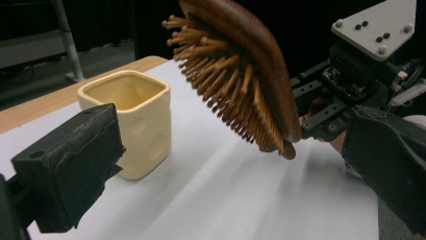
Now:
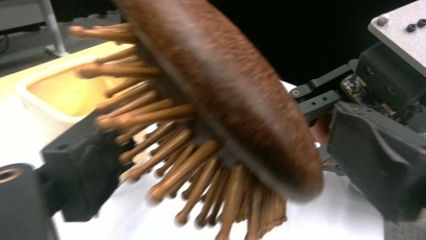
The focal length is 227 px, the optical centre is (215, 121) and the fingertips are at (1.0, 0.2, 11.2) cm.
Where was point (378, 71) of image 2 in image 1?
[343, 59]
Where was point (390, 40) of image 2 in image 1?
[345, 36]
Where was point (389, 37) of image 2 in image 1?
[344, 34]
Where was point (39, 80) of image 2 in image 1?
[91, 87]
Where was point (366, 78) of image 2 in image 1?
[338, 67]
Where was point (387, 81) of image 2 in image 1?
[350, 65]
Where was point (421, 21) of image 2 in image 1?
[364, 22]
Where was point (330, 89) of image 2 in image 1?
[315, 79]
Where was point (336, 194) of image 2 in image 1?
[333, 177]
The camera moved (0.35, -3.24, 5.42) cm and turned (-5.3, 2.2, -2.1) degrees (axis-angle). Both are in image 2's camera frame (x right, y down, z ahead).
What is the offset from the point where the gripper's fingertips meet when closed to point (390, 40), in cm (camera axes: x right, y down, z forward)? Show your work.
In image 1: (345, 36)
Lens distortion: small
Without the rotation = (345, 36) rotated by (5.3, -2.2, 2.1) degrees = (342, 18)
Parallax in x = 342 - 390 = -48 px
Pixels from centre = 342 - 215 = 127 px
Depth = (focal length × move right - pixels from centre × move ahead) / parallax = (227 × 0.35 - 127 × 5.42) / (-48) = (79.45 - 688.34) / (-48) = -608.89 / (-48) = 12.7 cm
Right of the camera = (x - centre x) × depth / focal length = (390 - 215) × 12.7 / 227 = 9.8 cm
Down from the camera = (y - centre y) × depth / focal length = (40 - 121) × 12.7 / 227 = -4.5 cm
Offset = (right, down, depth) - fingertips = (9.8, -4.5, 12.7) - (1.0, 0.2, 11.2) = (8.8, -4.7, 1.5) cm
If I closed now, would that point be between the fingertips? no
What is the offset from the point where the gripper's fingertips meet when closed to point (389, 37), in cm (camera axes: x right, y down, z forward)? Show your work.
In image 1: (344, 34)
Lens distortion: small
Without the rotation = (344, 34) rotated by (5.3, -2.2, 2.1) degrees = (341, 16)
Parallax in x = 341 - 389 = -48 px
Pixels from centre = 341 - 215 = 126 px
Depth = (focal length × move right - pixels from centre × move ahead) / parallax = (227 × 0.35 - 126 × 5.42) / (-48) = (79.45 - 682.92) / (-48) = -603.47 / (-48) = 12.6 cm
Right of the camera = (x - centre x) × depth / focal length = (389 - 215) × 12.6 / 227 = 9.7 cm
Down from the camera = (y - centre y) × depth / focal length = (37 - 121) × 12.6 / 227 = -4.7 cm
Offset = (right, down, depth) - fingertips = (9.7, -4.7, 12.6) - (1.0, 0.2, 11.2) = (8.7, -4.9, 1.4) cm
If I closed now, would that point be between the fingertips? no
